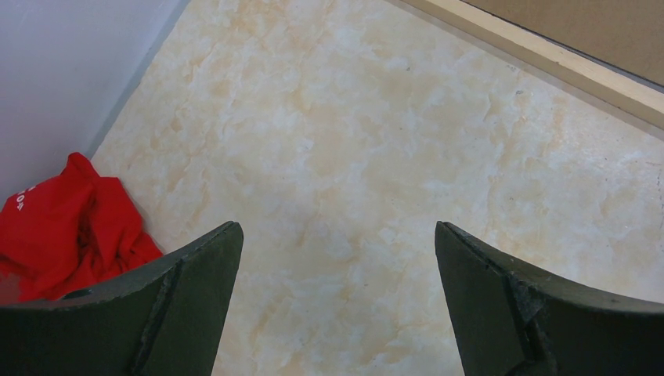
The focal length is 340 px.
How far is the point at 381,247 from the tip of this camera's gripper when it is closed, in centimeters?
19.5

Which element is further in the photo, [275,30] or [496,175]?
[275,30]

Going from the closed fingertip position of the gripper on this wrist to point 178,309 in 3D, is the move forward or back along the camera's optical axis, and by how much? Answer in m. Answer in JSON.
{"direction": "back", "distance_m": 0.058}

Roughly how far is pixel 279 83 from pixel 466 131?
21.3 centimetres

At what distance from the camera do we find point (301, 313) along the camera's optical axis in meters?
0.349

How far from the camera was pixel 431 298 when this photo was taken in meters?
0.317

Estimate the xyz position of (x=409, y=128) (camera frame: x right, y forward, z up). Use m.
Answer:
(0.072, 0.343, 0.060)

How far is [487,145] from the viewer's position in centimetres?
32.1

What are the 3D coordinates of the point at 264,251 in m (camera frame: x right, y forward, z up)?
(-0.080, 0.368, -0.069)

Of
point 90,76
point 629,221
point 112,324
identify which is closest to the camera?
point 112,324

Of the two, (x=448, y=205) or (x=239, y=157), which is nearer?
(x=448, y=205)

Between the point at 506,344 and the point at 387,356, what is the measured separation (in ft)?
0.865

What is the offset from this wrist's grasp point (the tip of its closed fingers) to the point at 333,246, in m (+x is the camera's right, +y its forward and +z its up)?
(-0.004, 0.199, -0.041)

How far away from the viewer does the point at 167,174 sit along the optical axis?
416 mm

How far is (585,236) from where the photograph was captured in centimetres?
29.0

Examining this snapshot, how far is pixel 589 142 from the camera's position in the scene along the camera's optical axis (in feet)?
0.977

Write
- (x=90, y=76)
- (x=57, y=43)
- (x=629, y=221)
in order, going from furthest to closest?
(x=90, y=76), (x=57, y=43), (x=629, y=221)

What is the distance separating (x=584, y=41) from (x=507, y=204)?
0.167 m

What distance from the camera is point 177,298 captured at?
3.57 inches

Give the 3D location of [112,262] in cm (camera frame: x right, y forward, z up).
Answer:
(-24.6, 36.7, -8.1)

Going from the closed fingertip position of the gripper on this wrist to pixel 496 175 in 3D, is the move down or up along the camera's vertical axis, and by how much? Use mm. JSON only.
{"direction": "up", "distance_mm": 31}

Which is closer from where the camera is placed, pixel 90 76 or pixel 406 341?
pixel 406 341

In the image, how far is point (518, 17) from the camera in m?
0.326

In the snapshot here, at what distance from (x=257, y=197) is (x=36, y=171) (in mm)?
308

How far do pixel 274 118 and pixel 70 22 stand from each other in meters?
0.254

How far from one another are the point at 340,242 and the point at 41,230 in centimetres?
33.0

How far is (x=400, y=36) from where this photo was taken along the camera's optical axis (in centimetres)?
35.7
